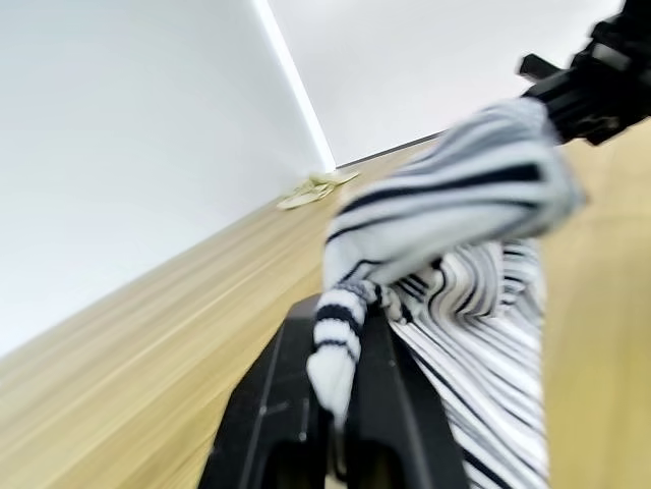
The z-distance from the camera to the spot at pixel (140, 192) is 655 millimeters.
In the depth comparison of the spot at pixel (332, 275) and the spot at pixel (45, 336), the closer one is the spot at pixel (332, 275).
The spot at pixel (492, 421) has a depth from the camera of 89 millimeters.
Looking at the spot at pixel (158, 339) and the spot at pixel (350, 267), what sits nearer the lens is the spot at pixel (350, 267).
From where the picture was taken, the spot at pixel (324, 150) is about 1037 millimeters away.
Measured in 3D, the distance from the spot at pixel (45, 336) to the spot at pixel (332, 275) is 733 millimeters.
